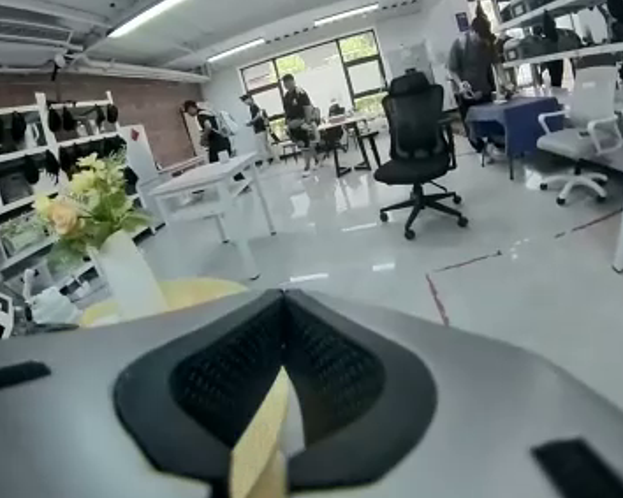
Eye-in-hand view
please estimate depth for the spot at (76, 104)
The estimated depth of the spot at (76, 104) from the camera is 194.5 centimetres.

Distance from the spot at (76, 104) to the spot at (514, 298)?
Taking depth into account, the spot at (514, 298) and the spot at (76, 104) are 399.1 centimetres apart.

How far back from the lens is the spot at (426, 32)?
The distance between the lens and the spot at (426, 32) is 398.0 centimetres.

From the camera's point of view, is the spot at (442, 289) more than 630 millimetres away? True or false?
true

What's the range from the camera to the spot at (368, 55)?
The camera is separated from the spot at (368, 55) by 394.0 centimetres.

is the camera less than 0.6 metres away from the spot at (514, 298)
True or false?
false

